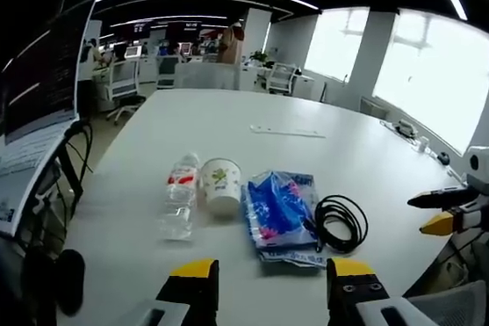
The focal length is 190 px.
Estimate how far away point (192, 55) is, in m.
2.54
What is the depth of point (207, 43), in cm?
252.5
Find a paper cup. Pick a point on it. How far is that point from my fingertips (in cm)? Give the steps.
Where the fingertips would meet: pixel (269, 250), depth ≈ 12.4 cm
Paper cup: pixel (219, 172), depth ≈ 28.6 cm
Ahead = object depth − fingertip depth = 28.6 − 12.4 = 16.2 cm
Right of the fingertips ≈ -8.2 cm
Down from the fingertips ≈ -6.1 cm
Distance = √(ahead² + right² + down²) = √(16.2² + (-8.2)² + (-6.1)²) = 19.2 cm
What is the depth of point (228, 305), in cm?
18.3
